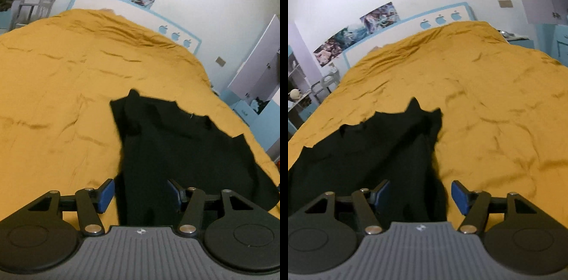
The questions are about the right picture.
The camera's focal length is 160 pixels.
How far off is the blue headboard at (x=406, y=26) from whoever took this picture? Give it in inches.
56.7 in.
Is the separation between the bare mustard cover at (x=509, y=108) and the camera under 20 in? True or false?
True.
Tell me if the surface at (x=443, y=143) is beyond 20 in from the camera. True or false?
False.
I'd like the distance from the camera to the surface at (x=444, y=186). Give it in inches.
8.3 in.
